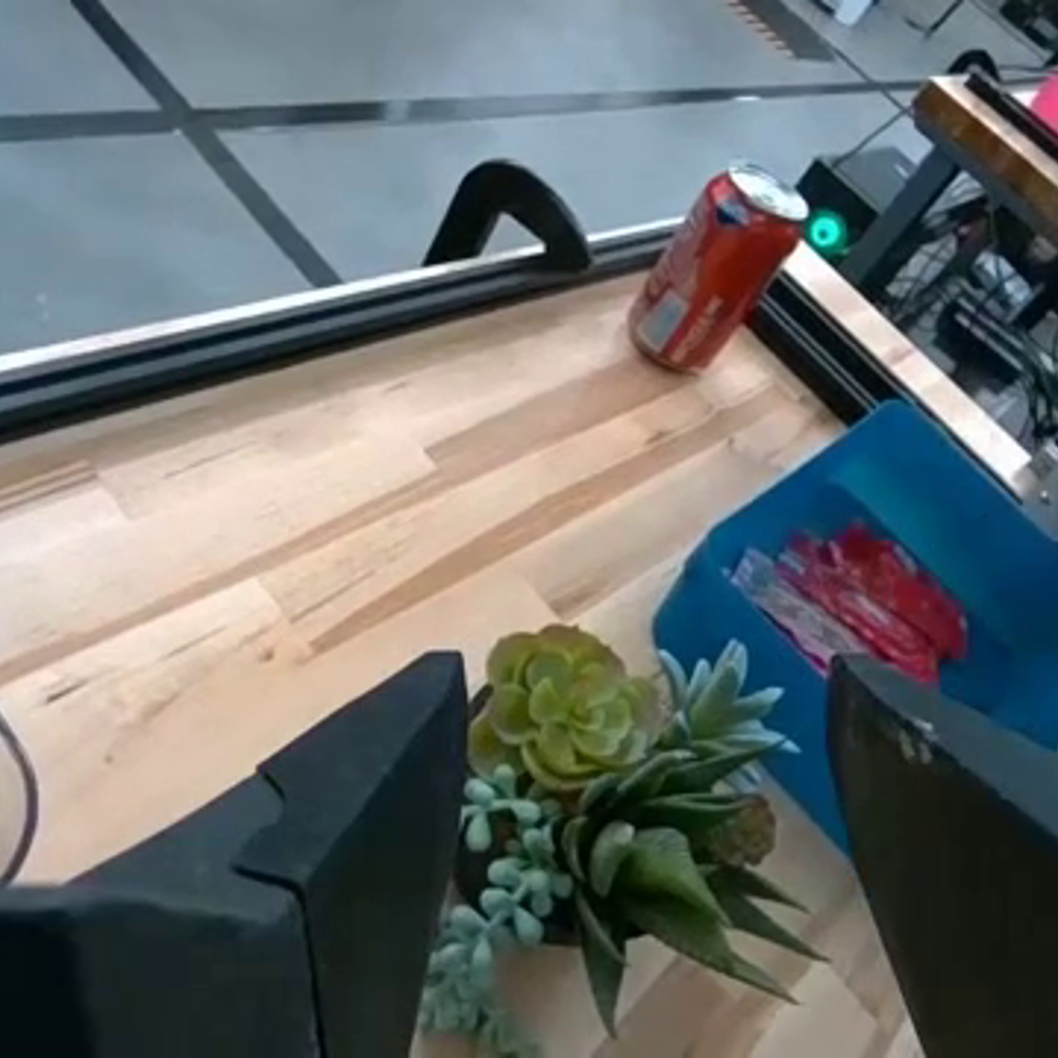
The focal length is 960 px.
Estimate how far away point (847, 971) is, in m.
0.403
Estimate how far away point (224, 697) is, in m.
0.352
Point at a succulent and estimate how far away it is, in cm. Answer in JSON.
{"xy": [568, 718], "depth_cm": 31.9}
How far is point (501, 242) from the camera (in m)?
0.629
